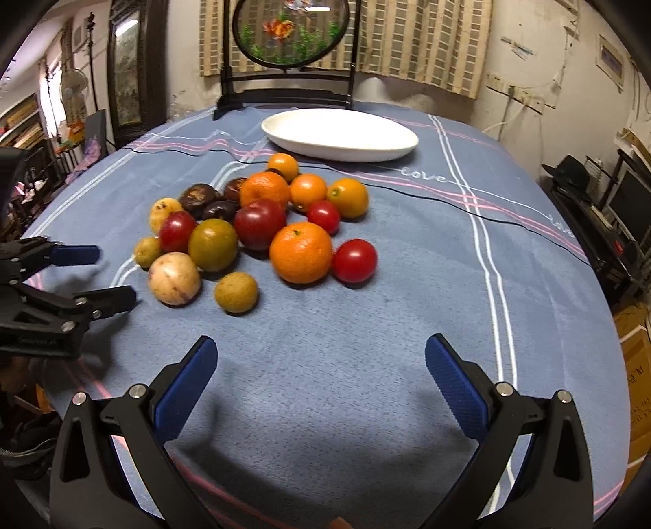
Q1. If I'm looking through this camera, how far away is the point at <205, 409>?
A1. 4.3 inches

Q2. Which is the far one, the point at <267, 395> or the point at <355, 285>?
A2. the point at <355, 285>

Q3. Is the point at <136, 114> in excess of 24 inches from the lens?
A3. yes

